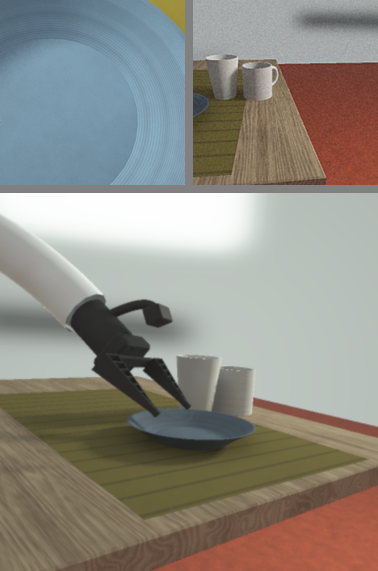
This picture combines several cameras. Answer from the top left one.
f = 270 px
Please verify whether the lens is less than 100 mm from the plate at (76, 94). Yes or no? No.
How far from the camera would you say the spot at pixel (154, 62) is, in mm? Roughly 169 mm.
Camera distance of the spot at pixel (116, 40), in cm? Roughly 17.9 cm.
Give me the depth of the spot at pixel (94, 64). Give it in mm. Approximately 176 mm.
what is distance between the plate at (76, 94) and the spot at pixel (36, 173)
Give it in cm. They're about 5.0 cm apart.
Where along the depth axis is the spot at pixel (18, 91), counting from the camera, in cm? 16.6 cm from the camera.
